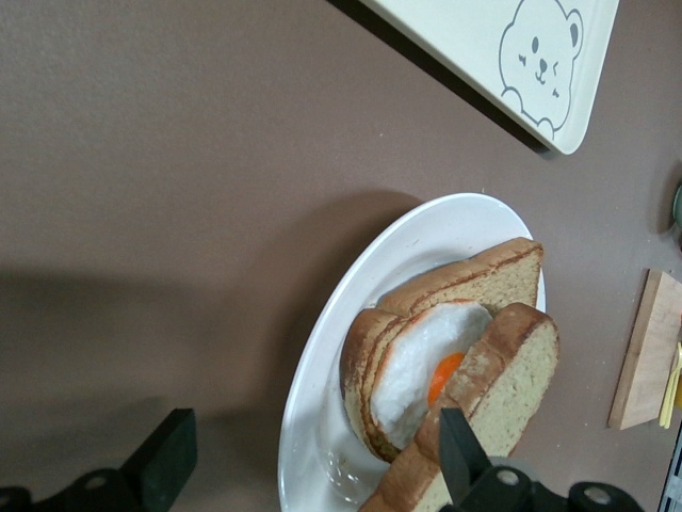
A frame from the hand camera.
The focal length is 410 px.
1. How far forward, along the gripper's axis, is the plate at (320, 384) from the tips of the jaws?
17mm.
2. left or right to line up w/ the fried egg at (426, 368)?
Right.
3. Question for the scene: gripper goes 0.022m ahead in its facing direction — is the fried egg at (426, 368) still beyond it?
Yes.
